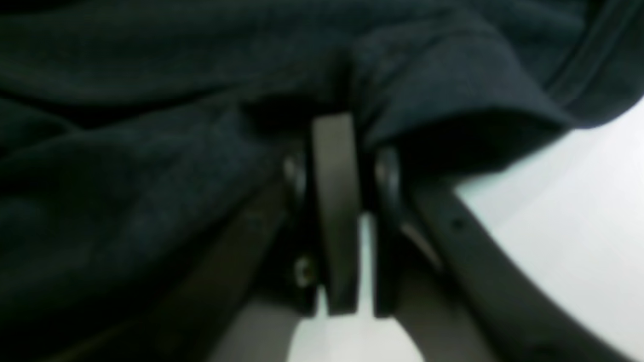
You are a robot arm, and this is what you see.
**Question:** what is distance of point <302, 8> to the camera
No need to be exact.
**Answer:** 15 cm

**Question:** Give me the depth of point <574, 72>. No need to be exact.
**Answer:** 14 cm

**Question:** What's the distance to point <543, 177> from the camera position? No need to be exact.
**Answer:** 15 cm

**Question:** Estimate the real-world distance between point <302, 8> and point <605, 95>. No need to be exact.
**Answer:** 10 cm

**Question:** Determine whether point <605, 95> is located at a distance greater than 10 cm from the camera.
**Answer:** yes

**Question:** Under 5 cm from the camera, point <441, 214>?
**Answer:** no

